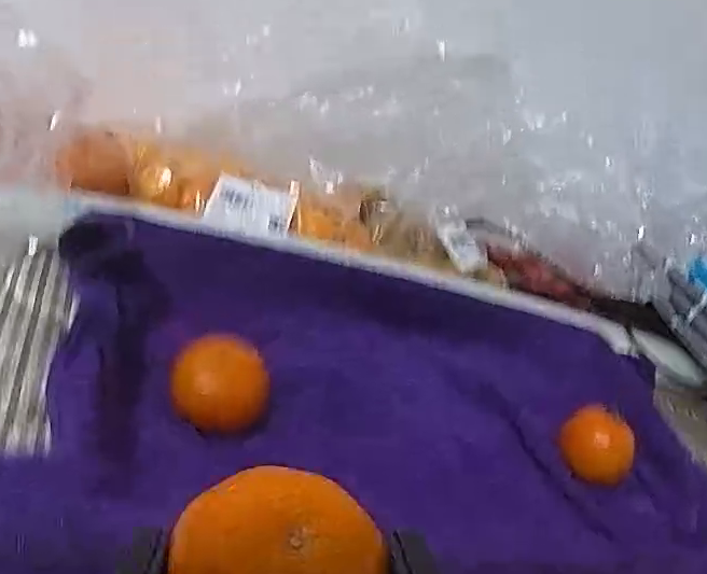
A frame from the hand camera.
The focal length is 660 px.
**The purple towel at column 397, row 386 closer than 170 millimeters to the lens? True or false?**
false

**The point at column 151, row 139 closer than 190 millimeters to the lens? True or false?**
false

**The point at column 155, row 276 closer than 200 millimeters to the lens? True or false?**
false

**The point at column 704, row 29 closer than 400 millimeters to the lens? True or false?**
false

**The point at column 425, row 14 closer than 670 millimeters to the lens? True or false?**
true

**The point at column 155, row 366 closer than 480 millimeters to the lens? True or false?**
true

